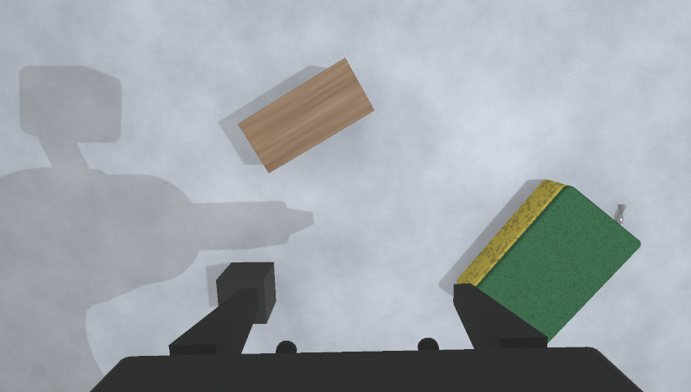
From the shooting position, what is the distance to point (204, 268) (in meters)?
0.283

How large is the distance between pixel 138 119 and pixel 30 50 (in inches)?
3.31

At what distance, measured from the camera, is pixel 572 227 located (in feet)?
0.782

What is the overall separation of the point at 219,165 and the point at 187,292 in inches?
4.13

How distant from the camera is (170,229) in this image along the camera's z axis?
0.277m

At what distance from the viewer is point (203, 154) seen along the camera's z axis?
0.873ft

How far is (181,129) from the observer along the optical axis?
263 mm

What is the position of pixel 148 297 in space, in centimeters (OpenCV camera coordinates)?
(-15.5, 8.0, 28.8)

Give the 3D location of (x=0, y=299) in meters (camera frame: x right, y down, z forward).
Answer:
(-0.273, 0.082, 0.290)

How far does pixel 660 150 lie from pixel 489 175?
12.2cm

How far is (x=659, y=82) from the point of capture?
0.252 meters

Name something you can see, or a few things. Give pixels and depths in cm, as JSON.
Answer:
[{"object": "sponge", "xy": [551, 256], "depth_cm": 24.2}, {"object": "block", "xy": [306, 115], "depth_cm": 21.1}]

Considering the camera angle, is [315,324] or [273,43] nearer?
[273,43]

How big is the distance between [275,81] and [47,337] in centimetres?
27.6

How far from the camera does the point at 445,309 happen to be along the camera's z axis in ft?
0.941

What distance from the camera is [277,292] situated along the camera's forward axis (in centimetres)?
28.6

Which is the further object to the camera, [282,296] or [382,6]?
[282,296]
